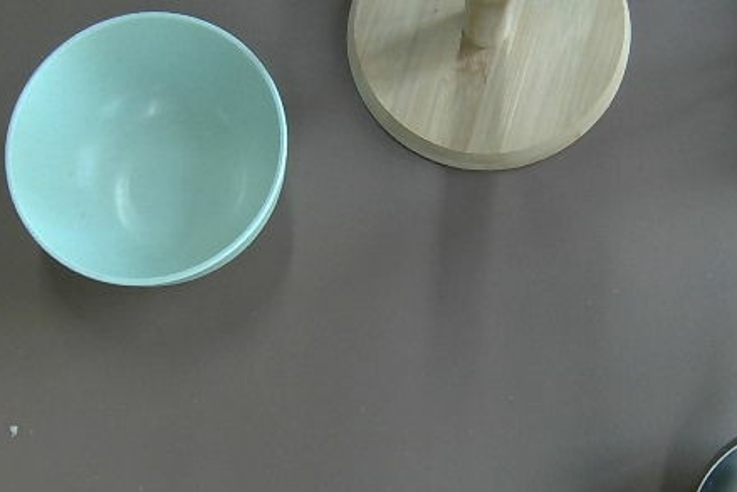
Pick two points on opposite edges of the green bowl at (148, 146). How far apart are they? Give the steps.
Actual size ≈ 13.3 cm
Edge pixels: (5, 148), (286, 148)
Apparent size = 286 - 5 = 281 px
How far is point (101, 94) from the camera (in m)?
0.394
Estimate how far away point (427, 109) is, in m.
0.406
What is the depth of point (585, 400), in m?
0.392
